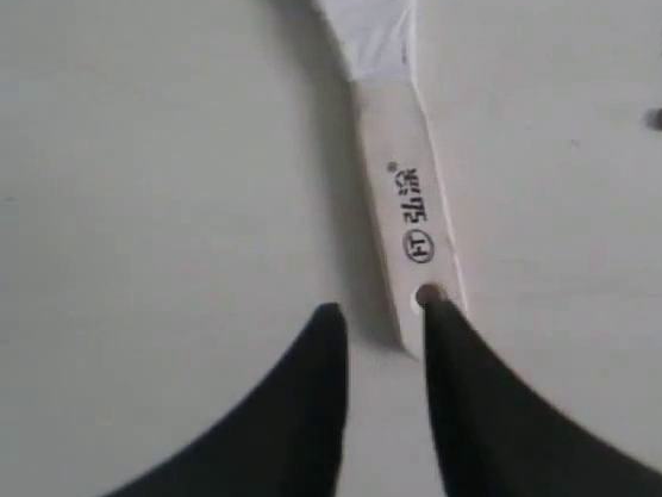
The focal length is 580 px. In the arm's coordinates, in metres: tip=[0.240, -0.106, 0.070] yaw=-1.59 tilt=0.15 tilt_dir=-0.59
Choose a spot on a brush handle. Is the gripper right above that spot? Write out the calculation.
Brush handle: at (405, 193)
Spot straight below the gripper: (362, 223)
Gap right in the picture ≈ 0.014 m
Gap up in the picture ≈ 0.012 m
Picture right, in the arm's axes = (cos(yaw), sin(yaw)) = (cos(-1.59), sin(-1.59)) = (-0.019, -1.000)
Picture up, in the arm's axes = (-sin(yaw), cos(yaw)) = (1.000, -0.019)
Move = gap right * picture right + gap up * picture up = 0.014 * (-0.019, -1.000) + 0.012 * (1.000, -0.019) = (0.012, -0.014) m
Target = tip + move = (0.240, -0.106) + (0.012, -0.014) = (0.252, -0.120) m
Distance to move = sqrt(0.012^2 + (-0.014)^2) = 0.018 m
Lined up (within 0.02 m)? 0.018 < 0.02, so yes
